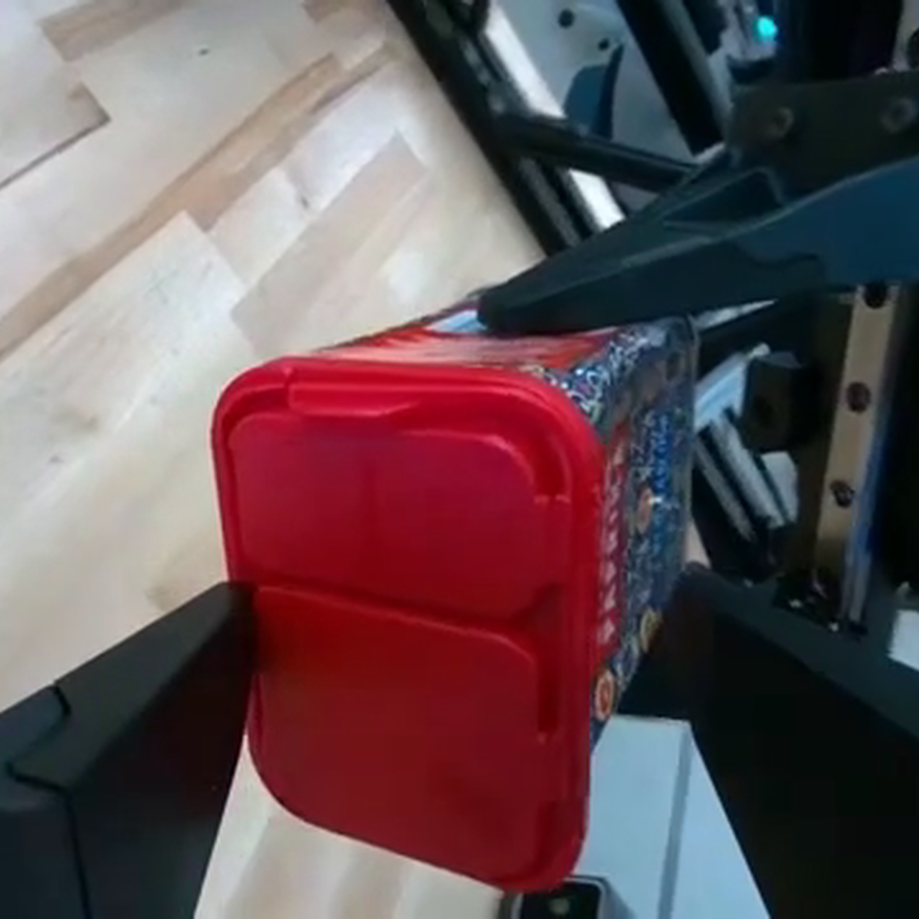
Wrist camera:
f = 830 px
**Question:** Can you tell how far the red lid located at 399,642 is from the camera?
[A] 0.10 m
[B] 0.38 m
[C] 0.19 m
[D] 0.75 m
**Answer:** A

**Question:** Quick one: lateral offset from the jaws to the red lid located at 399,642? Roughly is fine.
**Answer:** 0.01 m left

